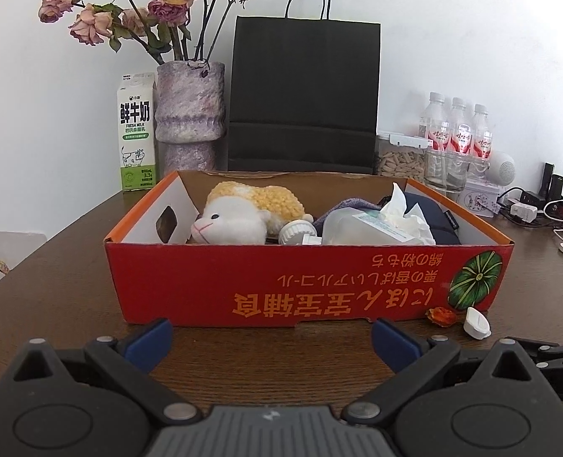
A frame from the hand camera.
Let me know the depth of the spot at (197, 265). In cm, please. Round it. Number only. 19
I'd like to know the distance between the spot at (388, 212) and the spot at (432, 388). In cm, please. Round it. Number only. 22
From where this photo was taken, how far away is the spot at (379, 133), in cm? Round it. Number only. 52
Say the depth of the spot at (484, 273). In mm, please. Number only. 221
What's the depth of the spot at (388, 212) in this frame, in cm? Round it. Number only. 28
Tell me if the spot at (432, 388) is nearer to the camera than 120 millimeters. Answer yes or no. yes
